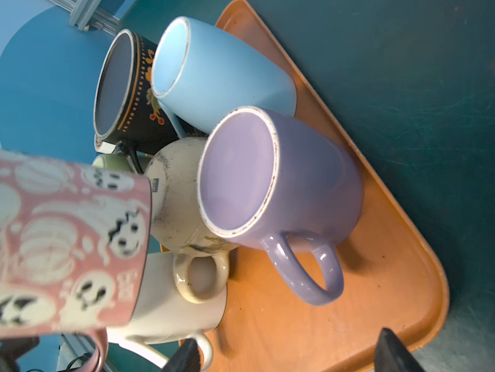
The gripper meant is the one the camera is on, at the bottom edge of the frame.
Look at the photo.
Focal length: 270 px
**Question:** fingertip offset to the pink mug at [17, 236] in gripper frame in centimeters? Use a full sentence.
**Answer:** From the current fingertip position, the pink mug at [17, 236] is reached by moving 11 cm left, 2 cm up and 4 cm forward.

